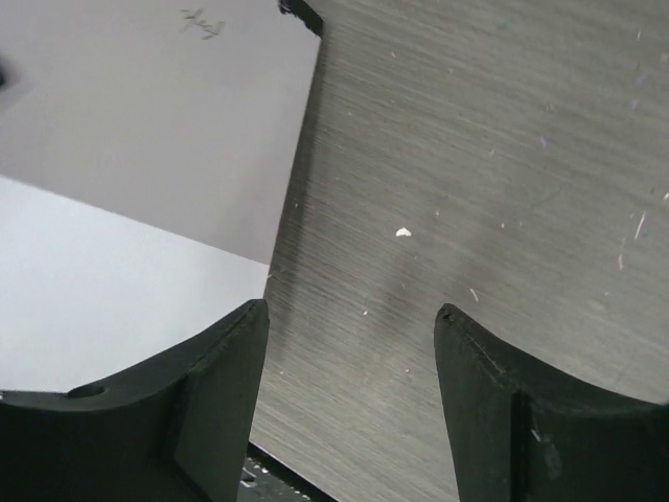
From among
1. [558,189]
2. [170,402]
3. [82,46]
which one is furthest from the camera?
[558,189]

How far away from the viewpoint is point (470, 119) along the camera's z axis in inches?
12.33

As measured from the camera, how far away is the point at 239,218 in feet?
0.860

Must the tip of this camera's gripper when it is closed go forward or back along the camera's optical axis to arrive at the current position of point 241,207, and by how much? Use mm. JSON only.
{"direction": "forward", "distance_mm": 113}

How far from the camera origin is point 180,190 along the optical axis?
0.797 feet

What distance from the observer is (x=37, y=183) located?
0.651 feet

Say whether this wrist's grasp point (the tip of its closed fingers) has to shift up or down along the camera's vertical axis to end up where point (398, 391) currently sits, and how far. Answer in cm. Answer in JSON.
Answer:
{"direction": "down", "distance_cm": 7.9}

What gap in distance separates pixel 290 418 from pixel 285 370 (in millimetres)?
35

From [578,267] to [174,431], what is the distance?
0.285 metres

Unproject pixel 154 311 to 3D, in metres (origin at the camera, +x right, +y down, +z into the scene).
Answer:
(-0.094, 0.031, 0.240)

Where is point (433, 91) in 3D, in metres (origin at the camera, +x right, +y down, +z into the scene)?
(0.071, -0.114, 0.321)

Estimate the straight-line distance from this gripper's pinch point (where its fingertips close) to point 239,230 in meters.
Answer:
0.132

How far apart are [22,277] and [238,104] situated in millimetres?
138

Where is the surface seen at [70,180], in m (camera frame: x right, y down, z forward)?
(-0.118, -0.032, 0.208)

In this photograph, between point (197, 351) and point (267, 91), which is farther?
point (267, 91)

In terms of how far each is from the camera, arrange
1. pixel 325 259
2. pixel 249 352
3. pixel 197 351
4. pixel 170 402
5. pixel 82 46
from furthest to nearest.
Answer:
pixel 325 259
pixel 82 46
pixel 249 352
pixel 197 351
pixel 170 402

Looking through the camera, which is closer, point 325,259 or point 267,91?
point 267,91

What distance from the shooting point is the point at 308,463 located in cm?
32.7

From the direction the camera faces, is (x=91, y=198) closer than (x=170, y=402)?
No

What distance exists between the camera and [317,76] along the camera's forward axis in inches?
13.58

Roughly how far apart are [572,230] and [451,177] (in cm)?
8.8

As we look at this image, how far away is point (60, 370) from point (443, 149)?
261mm

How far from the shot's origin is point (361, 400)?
32.1 cm

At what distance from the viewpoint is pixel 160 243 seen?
23.7 cm

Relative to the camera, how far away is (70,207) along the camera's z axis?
208 millimetres

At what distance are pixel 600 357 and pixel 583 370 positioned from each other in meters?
0.014

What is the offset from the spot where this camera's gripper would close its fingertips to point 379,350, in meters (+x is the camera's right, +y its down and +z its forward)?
(0.028, 0.051, 0.170)
